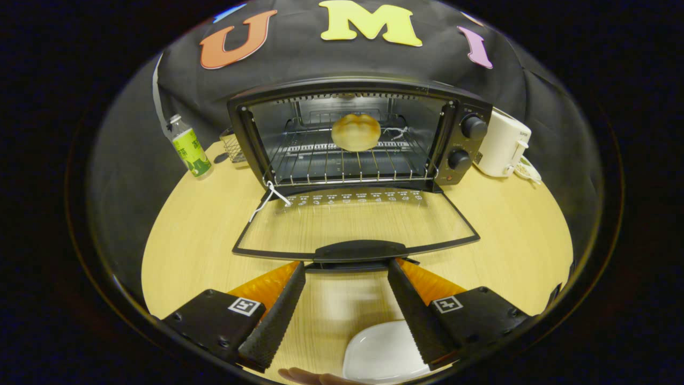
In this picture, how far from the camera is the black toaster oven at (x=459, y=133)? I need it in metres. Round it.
The black toaster oven at (x=459, y=133) sits about 0.18 metres away.
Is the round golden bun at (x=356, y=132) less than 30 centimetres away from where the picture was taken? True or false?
true
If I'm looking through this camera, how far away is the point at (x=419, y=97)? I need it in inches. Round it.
Looks like 6 inches.
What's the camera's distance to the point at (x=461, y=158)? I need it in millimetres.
The point at (x=461, y=158) sits about 203 millimetres away.
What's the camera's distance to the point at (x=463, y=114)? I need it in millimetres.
156 millimetres from the camera.
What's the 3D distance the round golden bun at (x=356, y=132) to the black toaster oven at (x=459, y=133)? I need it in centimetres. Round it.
14 centimetres or so.
